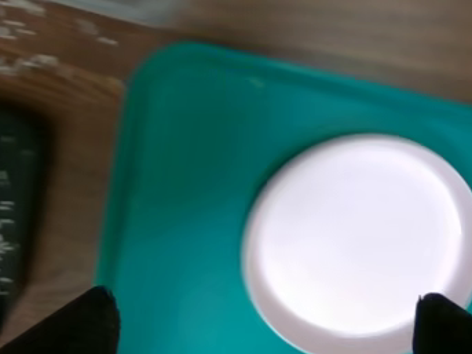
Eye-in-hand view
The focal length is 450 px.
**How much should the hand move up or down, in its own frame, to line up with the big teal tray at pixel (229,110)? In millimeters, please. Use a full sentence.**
The gripper's vertical error to the big teal tray at pixel (229,110), expressed in its own frame, is 46 millimetres down.

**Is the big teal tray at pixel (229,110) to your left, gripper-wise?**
Yep

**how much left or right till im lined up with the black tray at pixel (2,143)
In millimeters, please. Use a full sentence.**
The lateral shift required before the jaws line up with the black tray at pixel (2,143) is 203 millimetres to the left.

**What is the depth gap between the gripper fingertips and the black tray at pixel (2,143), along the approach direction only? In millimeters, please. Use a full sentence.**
Looking down the gripper's axis, the fingertips are behind the black tray at pixel (2,143) by 233 millimetres.

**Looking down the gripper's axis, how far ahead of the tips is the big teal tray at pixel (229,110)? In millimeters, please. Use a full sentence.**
Counting only the direction the gripper points, the big teal tray at pixel (229,110) is ahead of the jaw tips by 244 millimetres.

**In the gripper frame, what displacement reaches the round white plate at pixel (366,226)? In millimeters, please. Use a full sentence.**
Measured from the fingertips in the tool frame, the round white plate at pixel (366,226) lies 77 millimetres to the right, 136 millimetres down and 224 millimetres forward.

